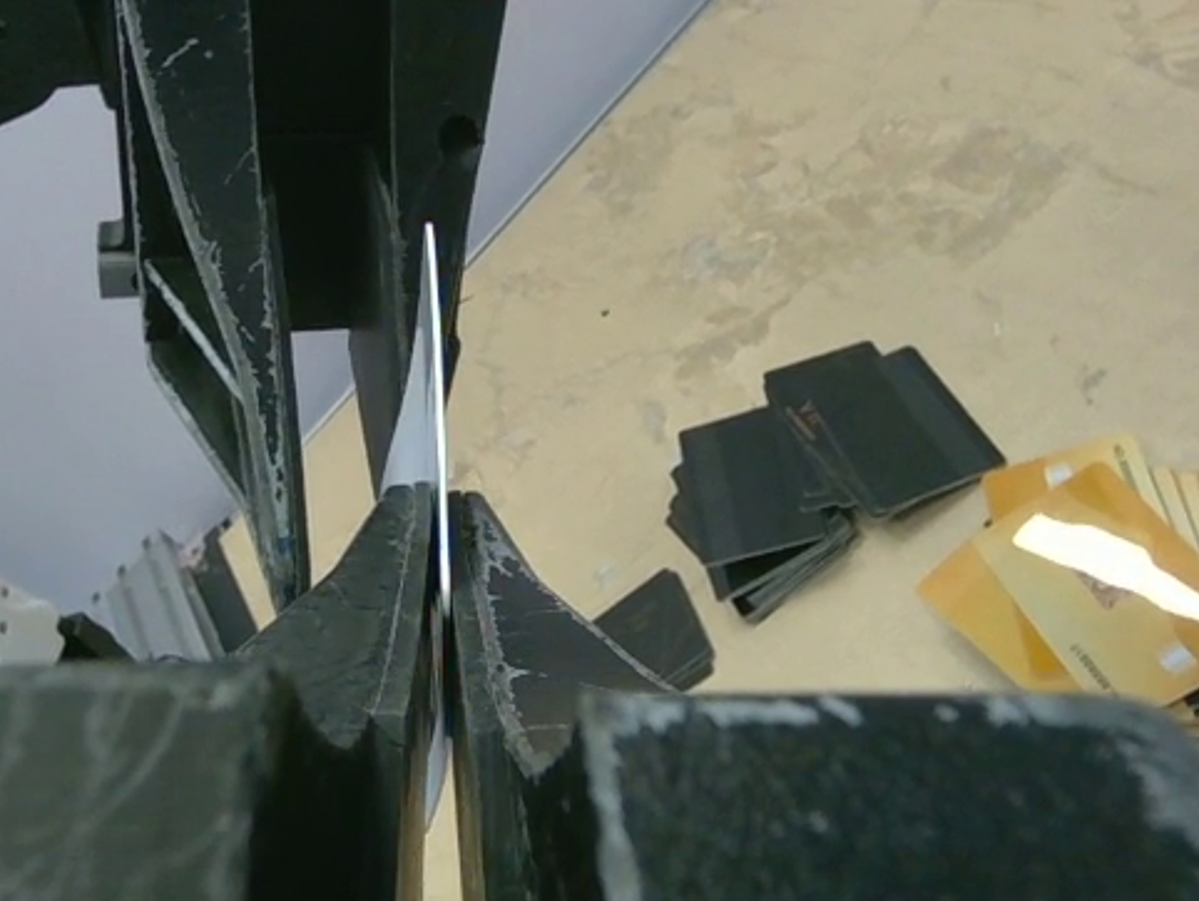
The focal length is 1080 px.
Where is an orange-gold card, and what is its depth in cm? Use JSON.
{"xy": [1145, 618], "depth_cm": 33.8}
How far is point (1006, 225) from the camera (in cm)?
51.1
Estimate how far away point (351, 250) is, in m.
0.207
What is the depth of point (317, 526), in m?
0.746
